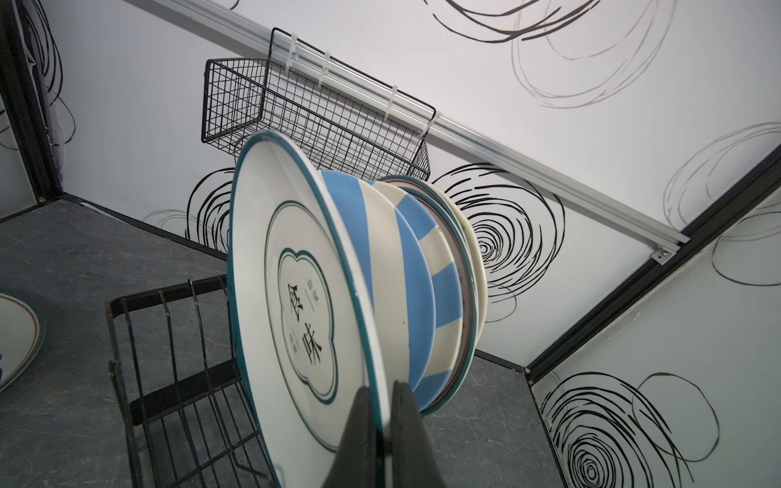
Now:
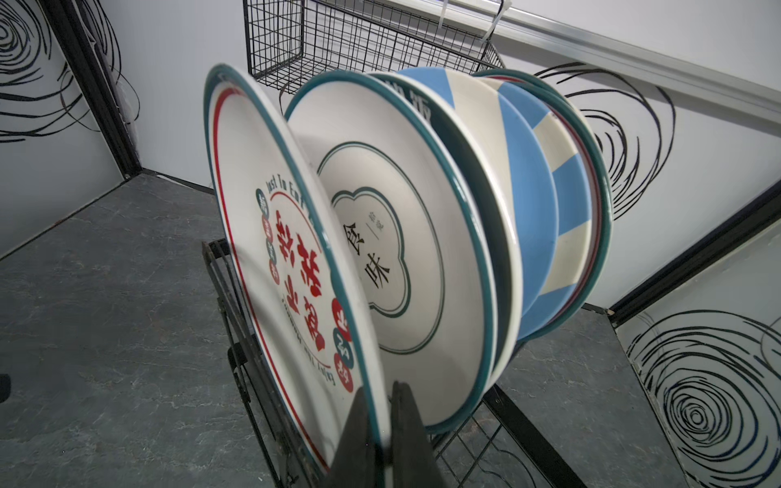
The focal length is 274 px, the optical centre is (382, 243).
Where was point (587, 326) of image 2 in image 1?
[507, 384]
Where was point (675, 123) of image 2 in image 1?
[565, 218]
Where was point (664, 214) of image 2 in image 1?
[563, 288]
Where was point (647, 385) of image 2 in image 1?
[556, 442]
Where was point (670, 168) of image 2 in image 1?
[564, 252]
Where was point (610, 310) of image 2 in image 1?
[527, 368]
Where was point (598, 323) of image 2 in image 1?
[516, 381]
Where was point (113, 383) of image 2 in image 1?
out of view
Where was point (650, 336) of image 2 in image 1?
[557, 394]
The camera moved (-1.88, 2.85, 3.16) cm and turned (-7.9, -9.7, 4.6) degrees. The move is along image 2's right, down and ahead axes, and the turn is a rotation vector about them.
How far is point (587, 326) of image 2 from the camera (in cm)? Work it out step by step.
Same point in image 1: (507, 384)
Lens distortion: small, but non-square pixels can throw off triangulation
Depth by eye ≈ 59.4 cm
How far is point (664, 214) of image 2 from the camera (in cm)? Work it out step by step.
Same point in image 1: (563, 288)
Lens distortion: small
With the camera's turn undone = (563, 288) rotated by (7.9, 9.7, -4.6) degrees = (638, 235)
Parallax in x = 638 − 664 = -26 px
Pixels from centre = 638 − 382 = 256 px
Depth = (focal length × move right − pixels from centre × move ahead) ÷ parallax = (274 × (-1.88) − 256 × 3.16) ÷ (-26) = (-515.12 − 808.96) ÷ (-26) = -1324.08 ÷ (-26) = 50.9 cm
